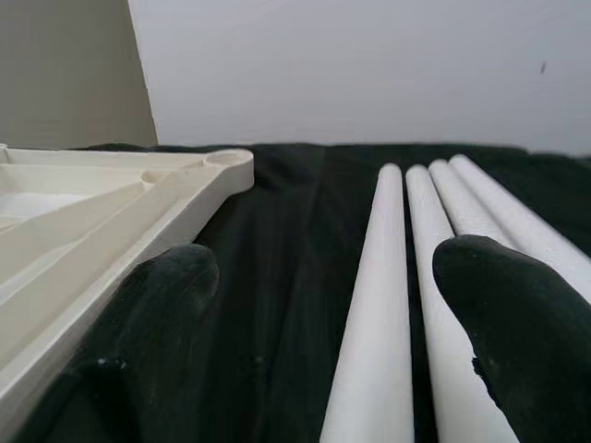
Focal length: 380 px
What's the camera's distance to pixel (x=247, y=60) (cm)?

48.8

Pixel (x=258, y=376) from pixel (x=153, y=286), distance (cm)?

13.6

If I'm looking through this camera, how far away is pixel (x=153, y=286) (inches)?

2.7

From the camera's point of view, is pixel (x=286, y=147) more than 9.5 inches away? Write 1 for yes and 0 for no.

1

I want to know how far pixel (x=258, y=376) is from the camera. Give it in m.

0.187

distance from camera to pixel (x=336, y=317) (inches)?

8.7

